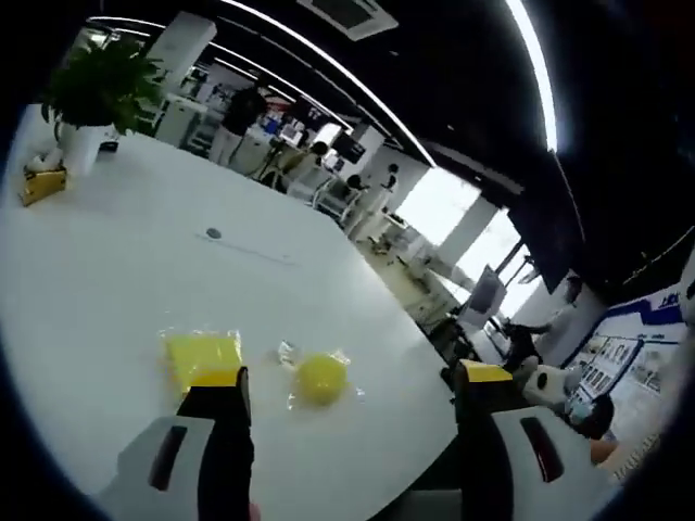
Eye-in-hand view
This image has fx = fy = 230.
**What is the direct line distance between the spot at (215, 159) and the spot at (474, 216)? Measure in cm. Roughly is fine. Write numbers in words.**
five hundred three centimetres

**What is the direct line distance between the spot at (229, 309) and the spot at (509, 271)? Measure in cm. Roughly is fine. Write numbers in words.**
four hundred eighty-four centimetres

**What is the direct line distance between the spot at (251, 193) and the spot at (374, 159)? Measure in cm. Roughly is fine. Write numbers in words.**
six hundred sixty-three centimetres

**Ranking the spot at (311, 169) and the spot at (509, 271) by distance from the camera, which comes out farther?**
the spot at (509, 271)

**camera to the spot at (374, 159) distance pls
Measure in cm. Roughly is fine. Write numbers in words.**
six hundred sixty-eight centimetres

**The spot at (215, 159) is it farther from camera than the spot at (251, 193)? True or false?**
true

